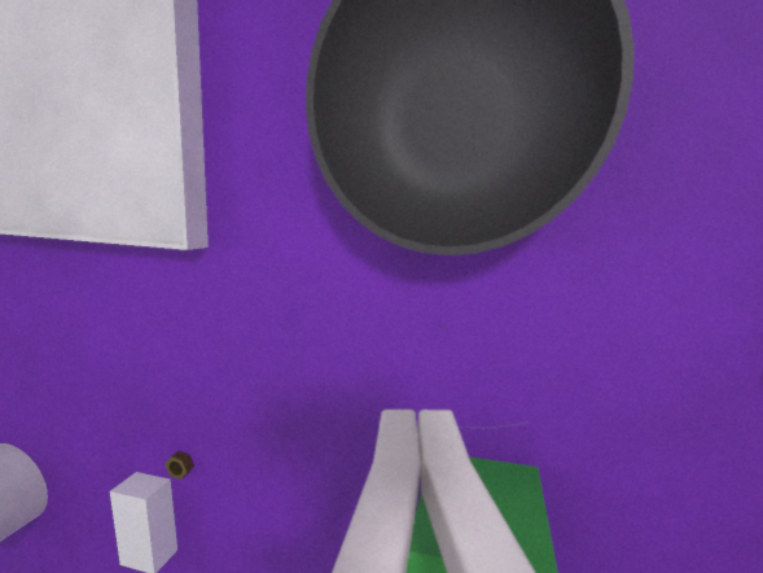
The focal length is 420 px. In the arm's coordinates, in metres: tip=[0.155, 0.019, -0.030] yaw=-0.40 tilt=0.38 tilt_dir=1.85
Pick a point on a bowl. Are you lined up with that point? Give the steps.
Bowl: pixel (465, 113)
Where the gripper would land: (441, 355)
Gap right in the image ≈ 0.007 m
Gap up in the image ≈ 0.099 m
Image right, in the arm's axes = (cos(yaw), sin(yaw)) = (cos(-0.40), sin(-0.40)) = (0.921, -0.389)
Image up, in the arm's axes = (-sin(yaw), cos(yaw)) = (0.389, 0.921)
Move = gap right × image right + gap up × image up = 0.007 × (0.921, -0.389) + 0.099 × (0.389, 0.921) = (0.045, 0.088) m
Goal = tip + move = (0.155, 0.019) + (0.045, 0.088) = (0.200, 0.107) m
Length of the move = √(0.045² + 0.088²) = 0.099 m
Lined up (within 0.02 m)? 0.099 ≥ 0.02, so no
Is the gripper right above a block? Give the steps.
Block: pixel (144, 521)
Where the gripper would land: (441, 355)
Gap right in the image ≈ -0.160 m
Gap up in the image ≈ -0.106 m
Image right, in the arm's axes = (cos(yaw), sin(yaw)) = (cos(-0.40), sin(-0.40)) = (0.921, -0.389)
Image up, in the arm's axes = (-sin(yaw), cos(yaw)) = (0.389, 0.921)
Move = gap right × image right + gap up × image up = -0.160 × (0.921, -0.389) + (-0.106) × (0.389, 0.921) = (-0.189, -0.035) m
Goal = tip + move = (0.155, 0.019) + (-0.189, -0.035) = (-0.034, -0.016) m
Length of the move = √((-0.189)² + (-0.035)²) = 0.192 m
Lined up (within 0.02 m)? 0.192 ≥ 0.02, so no
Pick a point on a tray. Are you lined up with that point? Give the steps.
Tray: pixel (82, 121)
Where the gripper would land: (441, 355)
Gap right in the image ≈ -0.179 m
Gap up in the image ≈ 0.108 m
Image right, in the arm's axes = (cos(yaw), sin(yaw)) = (cos(-0.40), sin(-0.40)) = (0.921, -0.389)
Image up, in the arm's axes = (-sin(yaw), cos(yaw)) = (0.389, 0.921)
Move = gap right × image right + gap up × image up = -0.179 × (0.921, -0.389) + 0.108 × (0.389, 0.921) = (-0.123, 0.169) m
Goal = tip + move = (0.155, 0.019) + (-0.123, 0.169) = (0.032, 0.188) m
Length of the move = √((-0.123)² + 0.169²) = 0.209 m
Lined up (within 0.02 m)? 0.209 ≥ 0.02, so no
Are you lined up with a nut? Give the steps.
Nut: pixel (176, 468)
Where the gripper would land: (441, 355)
Gap right in the image ≈ -0.149 m
Gap up in the image ≈ -0.081 m
Image right, in the arm's axes = (cos(yaw), sin(yaw)) = (cos(-0.40), sin(-0.40)) = (0.921, -0.389)
Image up, in the arm's axes = (-sin(yaw), cos(yaw)) = (0.389, 0.921)
Move = gap right × image right + gap up × image up = -0.149 × (0.921, -0.389) + (-0.081) × (0.389, 0.921) = (-0.169, -0.017) m
Goal = tip + move = (0.155, 0.019) + (-0.169, -0.017) = (-0.014, 0.002) m
Length of the move = √((-0.169)² + (-0.017)²) = 0.170 m
Lined up (within 0.02 m)? 0.170 ≥ 0.02, so no
